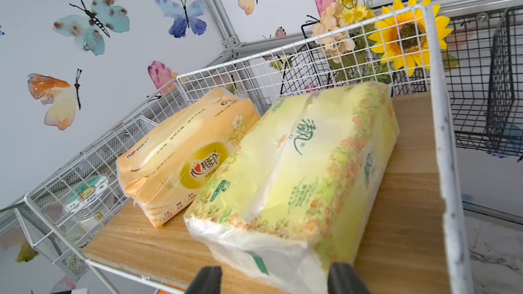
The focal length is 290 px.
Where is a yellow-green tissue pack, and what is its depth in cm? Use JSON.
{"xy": [278, 213], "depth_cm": 13.4}
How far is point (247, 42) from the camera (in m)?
0.783
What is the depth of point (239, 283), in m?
0.169
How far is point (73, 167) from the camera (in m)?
0.546
